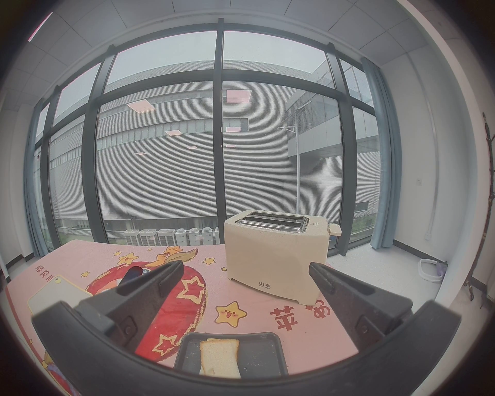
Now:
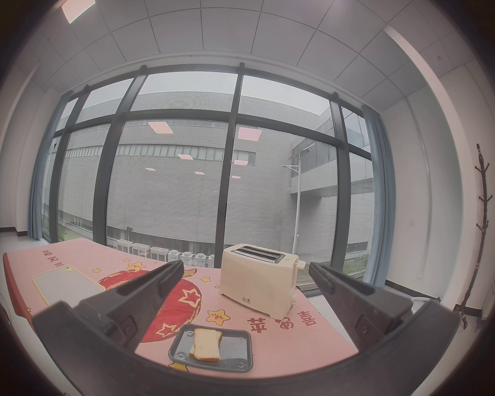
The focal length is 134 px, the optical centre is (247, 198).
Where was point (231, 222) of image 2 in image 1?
[231, 193]
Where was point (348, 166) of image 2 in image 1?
[352, 121]
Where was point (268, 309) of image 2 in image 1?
[296, 294]
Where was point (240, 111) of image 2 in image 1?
[224, 68]
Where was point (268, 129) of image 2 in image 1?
[259, 84]
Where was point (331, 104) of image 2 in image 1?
[328, 56]
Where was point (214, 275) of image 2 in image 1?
[219, 254]
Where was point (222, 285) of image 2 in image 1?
[229, 267]
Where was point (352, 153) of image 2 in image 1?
[355, 107]
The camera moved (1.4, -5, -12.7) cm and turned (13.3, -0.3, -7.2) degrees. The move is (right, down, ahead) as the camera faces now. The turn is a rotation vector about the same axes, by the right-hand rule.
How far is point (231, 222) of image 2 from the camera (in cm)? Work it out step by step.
Match in image 1: (231, 193)
Lens distortion: small
Corrected for the turn = (231, 193) rotated by (-13.3, 0.3, 7.2) degrees = (230, 222)
Disparity in x = 230 − 231 = -1 px, too small to triangulate
Estimated depth ≈ 131.5 cm
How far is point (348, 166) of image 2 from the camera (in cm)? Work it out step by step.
Match in image 1: (352, 121)
Lens distortion: too large to triangulate
Estimated depth ≈ 143.1 cm
